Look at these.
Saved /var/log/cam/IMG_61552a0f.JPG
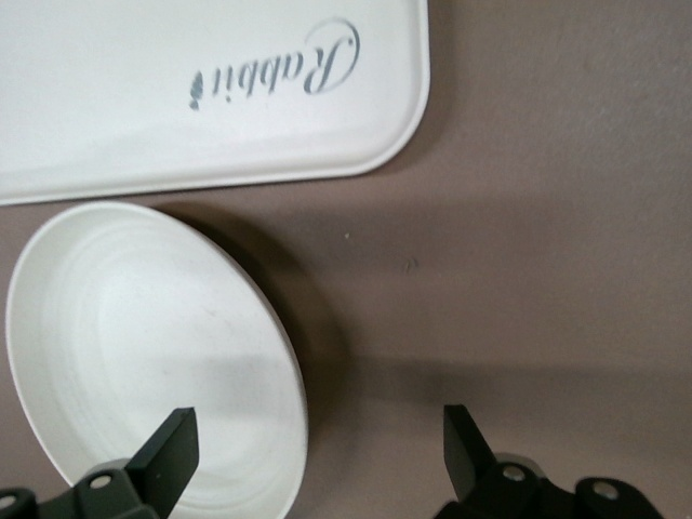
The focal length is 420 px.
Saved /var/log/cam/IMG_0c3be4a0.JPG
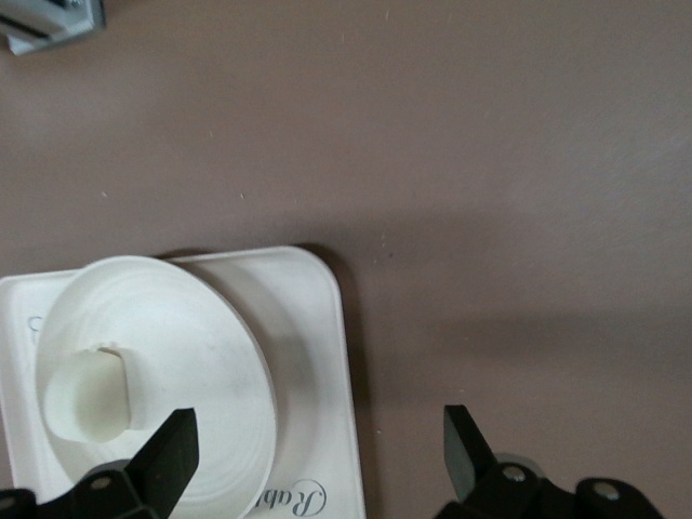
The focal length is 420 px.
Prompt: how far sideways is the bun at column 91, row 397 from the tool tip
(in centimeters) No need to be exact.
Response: Estimate: 15cm to the left.

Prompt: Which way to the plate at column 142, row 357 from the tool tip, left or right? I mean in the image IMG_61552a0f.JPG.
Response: Left for the plate at column 142, row 357.

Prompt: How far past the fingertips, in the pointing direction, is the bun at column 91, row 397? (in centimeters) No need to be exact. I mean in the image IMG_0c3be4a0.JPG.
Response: About 9cm, forward only.

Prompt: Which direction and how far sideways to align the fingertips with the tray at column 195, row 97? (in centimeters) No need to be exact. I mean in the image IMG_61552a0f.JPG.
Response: Around 6cm to the left.

